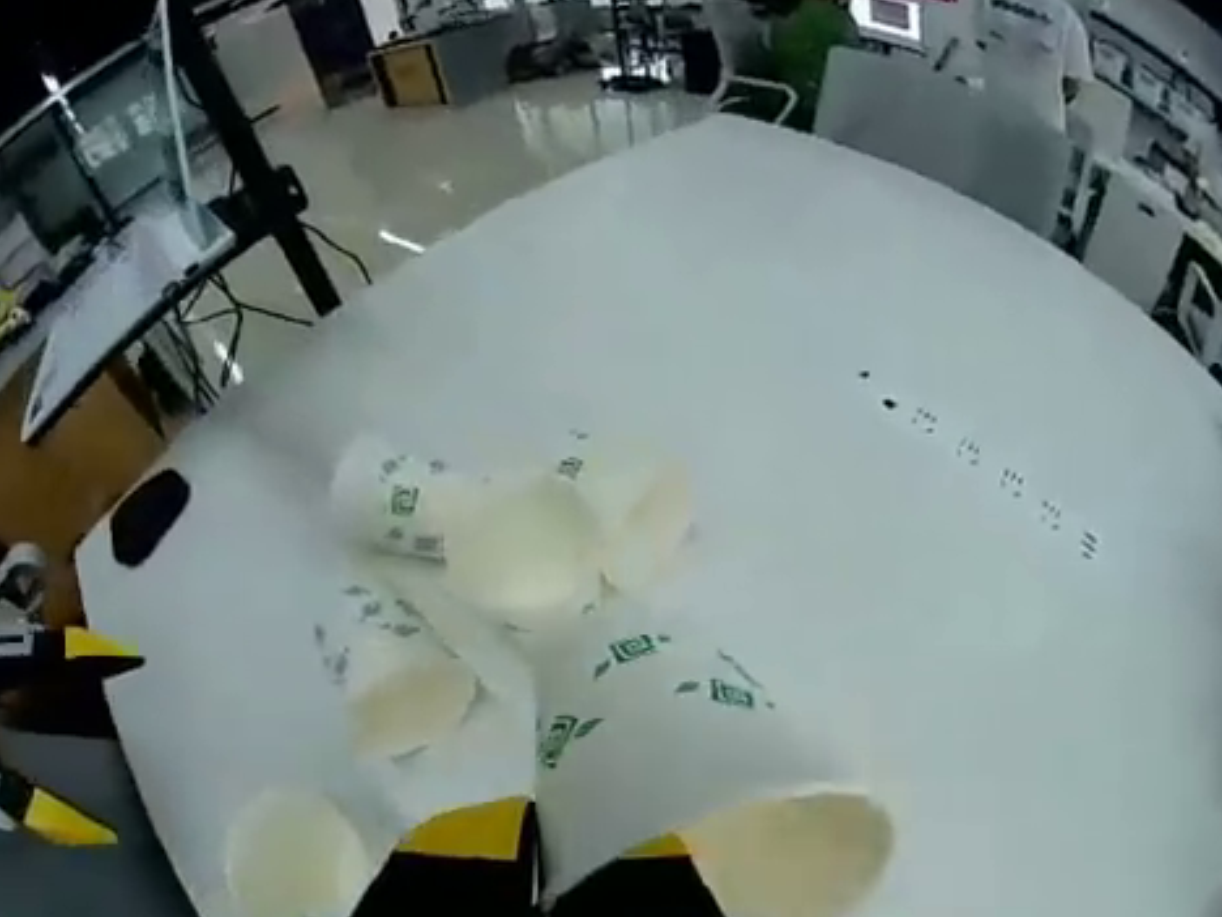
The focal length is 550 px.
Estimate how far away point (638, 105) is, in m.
2.686
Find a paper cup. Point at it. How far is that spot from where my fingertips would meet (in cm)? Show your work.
Where the fingertips would meet: pixel (585, 756), depth ~ 12.8 cm
Paper cup: pixel (411, 691), depth ~ 24.5 cm
Ahead = object depth - fingertip depth = 24.5 - 12.8 = 11.7 cm
Right of the fingertips ~ -7.1 cm
Down from the fingertips ~ 1.9 cm
Straight-line distance = sqrt(ahead**2 + right**2 + down**2) = sqrt(11.7**2 + (-7.1)**2 + 1.9**2) = 13.8 cm
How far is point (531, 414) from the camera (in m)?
0.396
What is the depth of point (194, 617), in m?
0.355
